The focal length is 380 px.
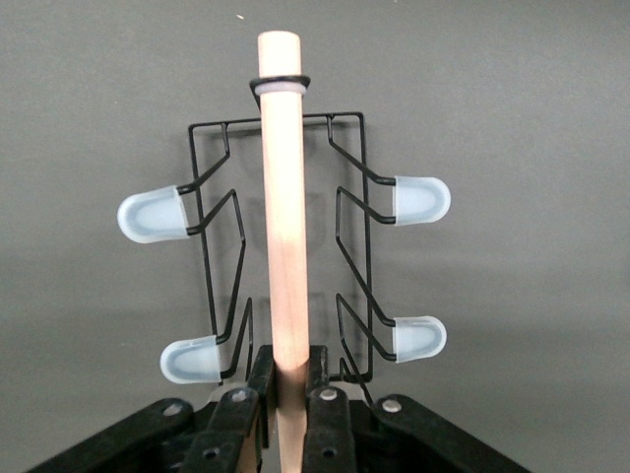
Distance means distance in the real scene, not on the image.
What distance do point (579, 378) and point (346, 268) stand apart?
26.7 centimetres

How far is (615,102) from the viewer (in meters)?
0.334

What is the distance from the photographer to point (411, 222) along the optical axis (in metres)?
0.164

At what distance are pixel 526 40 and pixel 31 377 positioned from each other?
50.6 cm

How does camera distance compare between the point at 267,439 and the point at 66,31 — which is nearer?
the point at 267,439

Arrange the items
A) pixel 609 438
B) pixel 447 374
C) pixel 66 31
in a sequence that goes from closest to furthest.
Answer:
pixel 66 31 < pixel 447 374 < pixel 609 438

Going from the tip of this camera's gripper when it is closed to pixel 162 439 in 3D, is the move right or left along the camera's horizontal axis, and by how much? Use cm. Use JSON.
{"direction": "left", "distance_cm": 3.2}

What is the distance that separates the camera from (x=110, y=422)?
1.106 ft

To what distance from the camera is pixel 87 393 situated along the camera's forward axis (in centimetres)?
33.0

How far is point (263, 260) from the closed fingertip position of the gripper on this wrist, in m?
0.172

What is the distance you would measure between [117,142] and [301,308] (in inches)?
9.47

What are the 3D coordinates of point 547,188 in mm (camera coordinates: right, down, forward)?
(207, -47, 342)

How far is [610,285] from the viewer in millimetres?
365

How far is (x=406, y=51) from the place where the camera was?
0.308 m

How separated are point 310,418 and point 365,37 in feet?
0.958

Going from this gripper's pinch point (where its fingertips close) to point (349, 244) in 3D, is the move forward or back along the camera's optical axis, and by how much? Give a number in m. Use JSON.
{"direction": "forward", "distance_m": 0.168}

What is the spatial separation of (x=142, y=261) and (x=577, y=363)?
1.383 feet

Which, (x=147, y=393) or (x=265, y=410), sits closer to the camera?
(x=265, y=410)

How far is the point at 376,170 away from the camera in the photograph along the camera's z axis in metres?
0.323

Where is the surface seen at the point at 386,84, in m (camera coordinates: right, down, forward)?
(0.056, -0.128, 0.311)

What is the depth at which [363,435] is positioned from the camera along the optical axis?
10.8 cm

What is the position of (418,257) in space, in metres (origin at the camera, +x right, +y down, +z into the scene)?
(0.090, 0.015, 0.340)

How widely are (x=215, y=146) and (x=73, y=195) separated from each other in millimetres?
119

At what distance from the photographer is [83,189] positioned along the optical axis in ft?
0.990

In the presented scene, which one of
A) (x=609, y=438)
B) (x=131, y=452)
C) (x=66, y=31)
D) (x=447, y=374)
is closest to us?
(x=131, y=452)

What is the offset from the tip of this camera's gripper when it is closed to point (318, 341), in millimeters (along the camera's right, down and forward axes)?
(11, 28, 180)

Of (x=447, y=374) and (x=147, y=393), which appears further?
(x=447, y=374)
